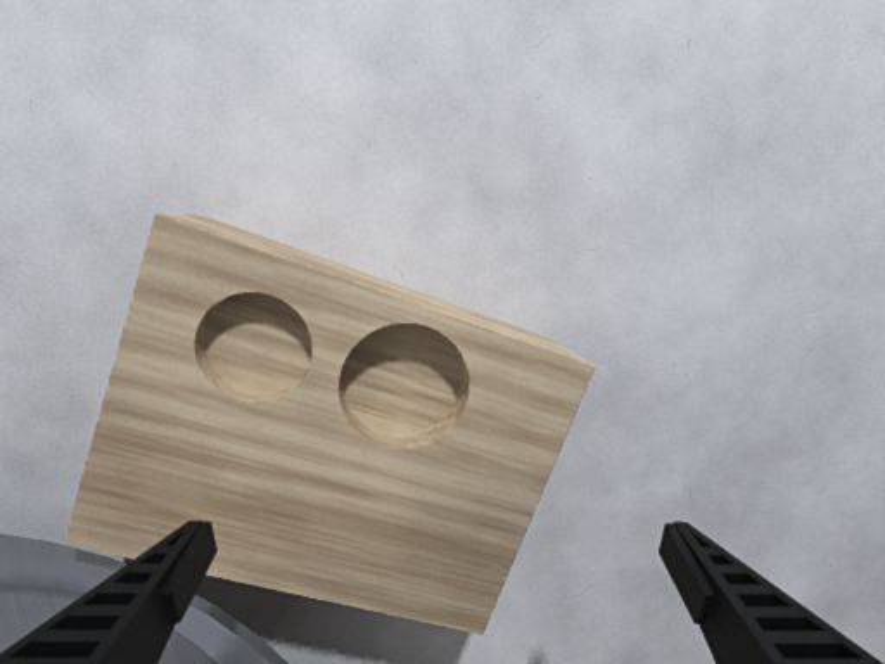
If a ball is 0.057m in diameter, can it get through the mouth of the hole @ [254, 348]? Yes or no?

No.

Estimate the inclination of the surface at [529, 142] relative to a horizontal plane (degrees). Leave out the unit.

0

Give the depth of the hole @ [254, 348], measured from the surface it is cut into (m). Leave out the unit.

0.008

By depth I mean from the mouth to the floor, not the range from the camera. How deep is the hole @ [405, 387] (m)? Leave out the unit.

0.012

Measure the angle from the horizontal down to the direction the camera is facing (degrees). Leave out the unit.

76

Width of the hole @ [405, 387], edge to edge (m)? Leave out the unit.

0.039

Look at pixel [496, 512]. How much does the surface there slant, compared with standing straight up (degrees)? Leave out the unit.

90

